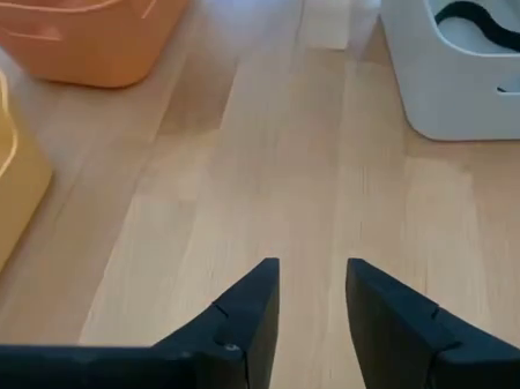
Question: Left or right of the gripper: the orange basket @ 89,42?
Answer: Should be left.

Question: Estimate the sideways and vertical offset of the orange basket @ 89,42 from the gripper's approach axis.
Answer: It's 14.1 cm to the left and 7.8 cm up.

